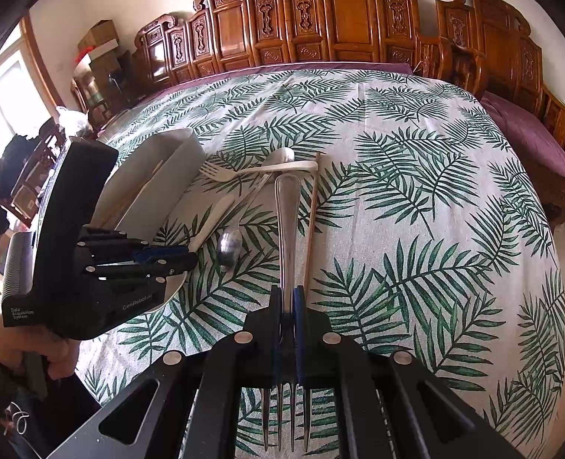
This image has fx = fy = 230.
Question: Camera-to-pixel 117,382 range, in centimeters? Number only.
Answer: 15

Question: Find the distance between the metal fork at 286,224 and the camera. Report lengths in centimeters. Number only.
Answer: 15

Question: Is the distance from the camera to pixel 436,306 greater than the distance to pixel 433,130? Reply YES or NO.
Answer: NO.

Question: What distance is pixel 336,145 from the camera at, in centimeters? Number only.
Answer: 28

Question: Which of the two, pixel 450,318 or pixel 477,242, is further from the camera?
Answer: pixel 477,242

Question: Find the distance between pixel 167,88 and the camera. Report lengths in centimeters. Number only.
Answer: 137

